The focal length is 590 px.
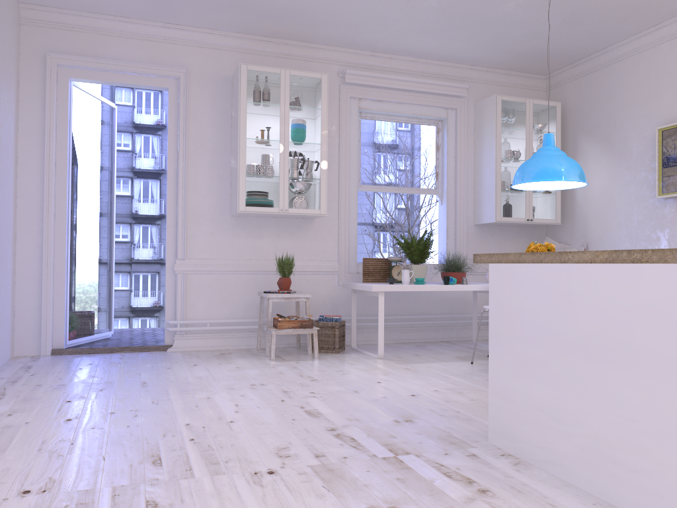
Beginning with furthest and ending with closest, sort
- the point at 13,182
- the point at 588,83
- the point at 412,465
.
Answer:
the point at 588,83
the point at 13,182
the point at 412,465

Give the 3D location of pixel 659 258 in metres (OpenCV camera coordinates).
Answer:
(0.97, 0.02, 1.78)

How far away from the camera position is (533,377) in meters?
2.33

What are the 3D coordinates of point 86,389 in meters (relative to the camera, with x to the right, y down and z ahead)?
(-1.56, 0.84, 3.64)

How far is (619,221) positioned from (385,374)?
2998mm

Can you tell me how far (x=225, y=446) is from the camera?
2.52m

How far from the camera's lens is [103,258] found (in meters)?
5.90

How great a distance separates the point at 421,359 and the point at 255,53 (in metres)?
3.23

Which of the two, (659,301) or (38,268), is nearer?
(659,301)

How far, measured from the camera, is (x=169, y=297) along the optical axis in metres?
5.33

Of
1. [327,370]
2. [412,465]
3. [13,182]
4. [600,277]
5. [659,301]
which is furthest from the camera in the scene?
[13,182]

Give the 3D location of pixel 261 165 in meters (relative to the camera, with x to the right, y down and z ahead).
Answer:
(-0.68, -0.78, 5.17)

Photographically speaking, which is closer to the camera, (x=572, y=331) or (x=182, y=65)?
(x=572, y=331)

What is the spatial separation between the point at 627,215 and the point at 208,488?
16.0ft

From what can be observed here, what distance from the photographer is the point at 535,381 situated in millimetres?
2318

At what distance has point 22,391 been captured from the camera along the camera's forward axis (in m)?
3.57

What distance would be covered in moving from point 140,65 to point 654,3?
4.37 m

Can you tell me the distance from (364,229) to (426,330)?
364 centimetres

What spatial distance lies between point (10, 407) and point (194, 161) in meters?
2.81

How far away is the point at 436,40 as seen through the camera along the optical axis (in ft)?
18.3

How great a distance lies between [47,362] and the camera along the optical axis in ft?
15.0

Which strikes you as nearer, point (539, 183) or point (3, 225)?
point (3, 225)

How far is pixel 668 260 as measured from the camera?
175 cm
